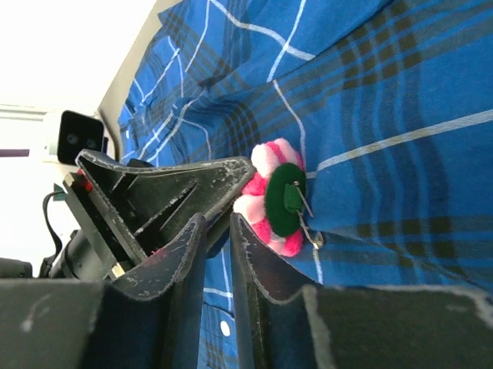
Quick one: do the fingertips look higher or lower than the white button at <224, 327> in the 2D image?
higher
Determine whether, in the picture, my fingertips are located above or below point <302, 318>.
above
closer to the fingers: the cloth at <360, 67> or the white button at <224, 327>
the cloth
